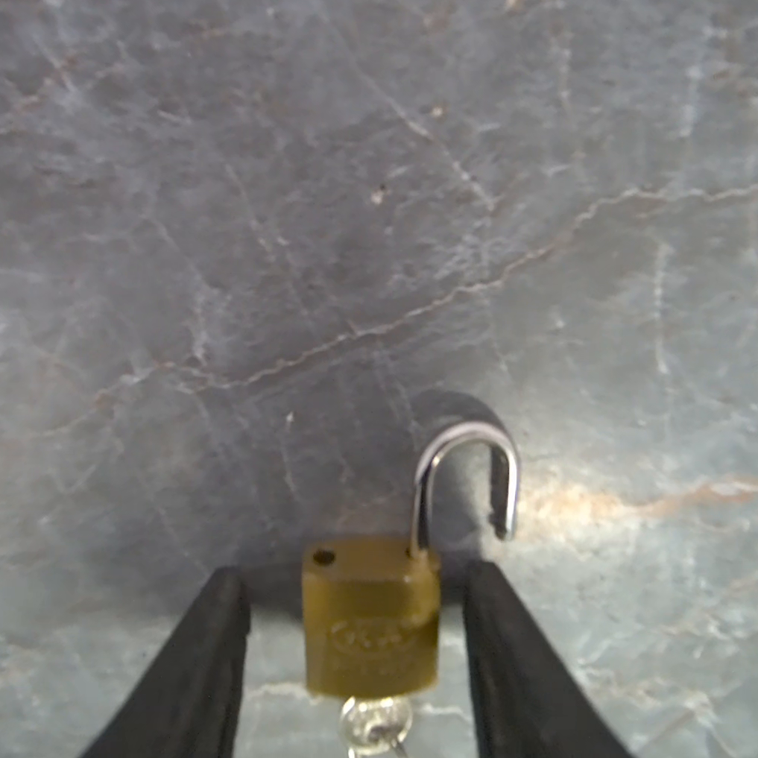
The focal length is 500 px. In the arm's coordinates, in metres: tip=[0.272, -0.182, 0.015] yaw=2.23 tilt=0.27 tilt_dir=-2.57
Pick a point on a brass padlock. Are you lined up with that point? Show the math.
Brass padlock: pixel (371, 626)
Where the gripper would land: (342, 601)
Error right in the image ~ 0.005 m
Error up in the image ~ 0.000 m
Image right, in the arm's axes = (cos(yaw), sin(yaw)) = (cos(2.23), sin(2.23)) = (-0.612, 0.790)
Image up, in the arm's axes = (-sin(yaw), cos(yaw)) = (-0.790, -0.612)
Move = error right * image right + error up * image up = 0.005 * (-0.612, 0.790) + 0.000 * (-0.790, -0.612) = (-0.003, 0.004) m
Goal = tip + move = (0.272, -0.182) + (-0.003, 0.004) = (0.269, -0.178) m
Length of the move = sqrt((-0.003)**2 + 0.004**2) = 0.005 m
Lined up (within 0.02 m)? 0.005 < 0.02, so yes
